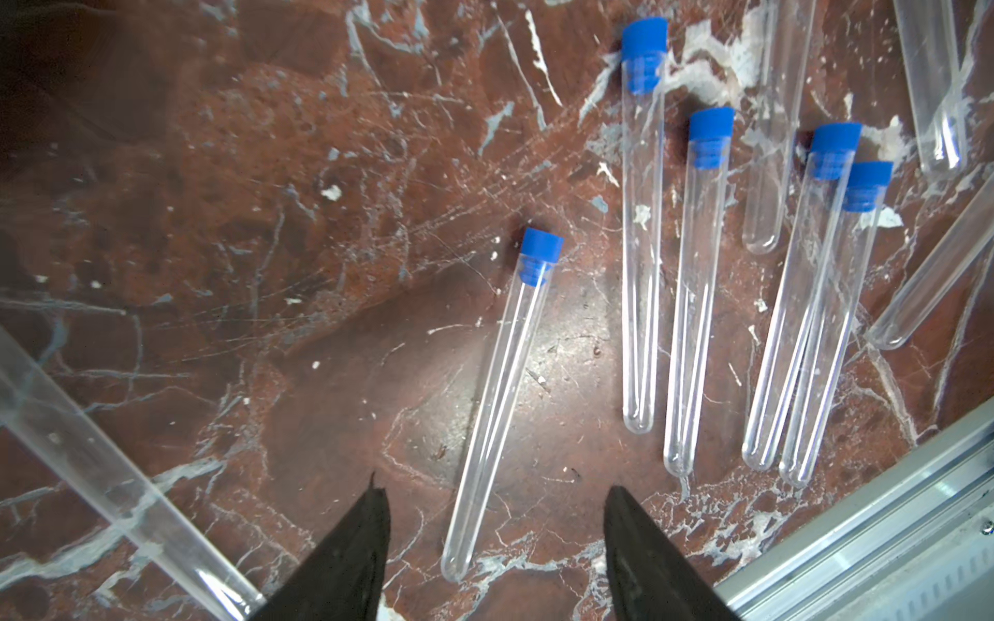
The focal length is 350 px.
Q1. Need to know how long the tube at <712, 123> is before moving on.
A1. About 0.163 m.

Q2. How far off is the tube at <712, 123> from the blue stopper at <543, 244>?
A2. About 0.080 m.

